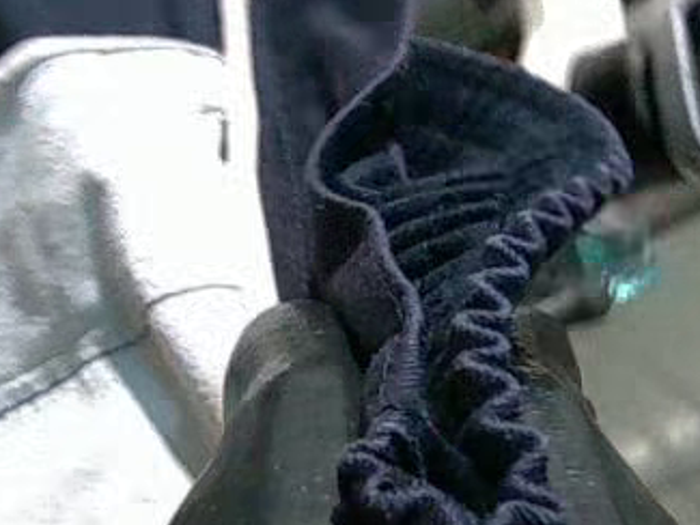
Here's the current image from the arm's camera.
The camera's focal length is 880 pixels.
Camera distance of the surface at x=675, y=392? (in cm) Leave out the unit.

73.5

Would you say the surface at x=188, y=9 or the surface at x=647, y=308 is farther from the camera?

surface at x=647, y=308

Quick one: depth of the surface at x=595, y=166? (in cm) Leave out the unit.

10.0

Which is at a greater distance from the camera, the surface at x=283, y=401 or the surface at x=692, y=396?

surface at x=692, y=396

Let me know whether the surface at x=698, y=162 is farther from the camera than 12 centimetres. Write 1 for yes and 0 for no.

1

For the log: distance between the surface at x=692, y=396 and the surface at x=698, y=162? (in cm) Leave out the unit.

53.0

